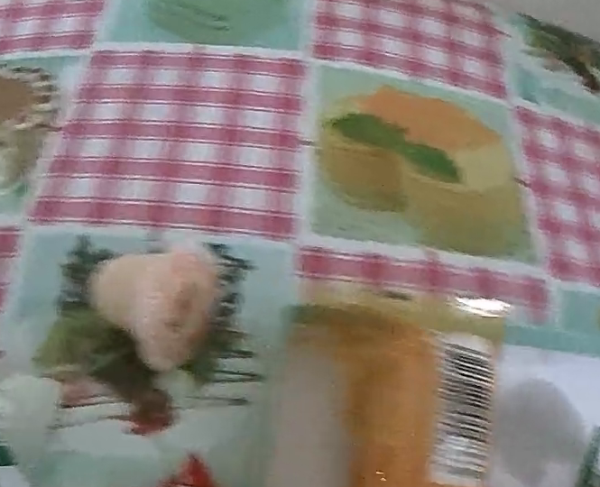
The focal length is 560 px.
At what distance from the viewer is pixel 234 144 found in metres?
0.27

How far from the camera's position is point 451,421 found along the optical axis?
158 millimetres

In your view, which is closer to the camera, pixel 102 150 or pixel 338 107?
pixel 102 150

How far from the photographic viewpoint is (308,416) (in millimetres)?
192

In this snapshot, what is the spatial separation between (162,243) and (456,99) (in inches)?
7.38

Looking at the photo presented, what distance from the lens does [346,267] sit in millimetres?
243

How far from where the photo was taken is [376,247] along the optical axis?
0.25m

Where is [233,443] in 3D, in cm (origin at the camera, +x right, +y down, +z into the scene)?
(-2.5, 7.3, 19.4)

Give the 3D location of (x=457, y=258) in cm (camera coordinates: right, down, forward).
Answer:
(7.3, 0.5, 25.4)

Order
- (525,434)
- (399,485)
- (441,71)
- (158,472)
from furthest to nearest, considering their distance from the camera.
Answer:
(441,71) > (525,434) > (158,472) > (399,485)

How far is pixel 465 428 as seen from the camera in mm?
160

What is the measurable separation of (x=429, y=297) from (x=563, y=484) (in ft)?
0.33

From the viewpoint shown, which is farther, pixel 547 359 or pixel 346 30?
pixel 346 30

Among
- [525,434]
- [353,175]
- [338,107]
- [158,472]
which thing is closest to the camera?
[158,472]

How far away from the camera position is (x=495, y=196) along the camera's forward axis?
0.28m

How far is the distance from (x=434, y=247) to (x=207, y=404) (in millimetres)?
126

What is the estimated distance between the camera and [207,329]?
218 millimetres

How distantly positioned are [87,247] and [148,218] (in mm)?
30

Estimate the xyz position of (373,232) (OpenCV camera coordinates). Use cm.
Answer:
(3.3, -0.6, 25.5)

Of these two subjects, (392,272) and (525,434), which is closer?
(525,434)

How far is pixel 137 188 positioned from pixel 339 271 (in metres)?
0.10

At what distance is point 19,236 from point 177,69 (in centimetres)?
12.6

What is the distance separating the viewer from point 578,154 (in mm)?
311
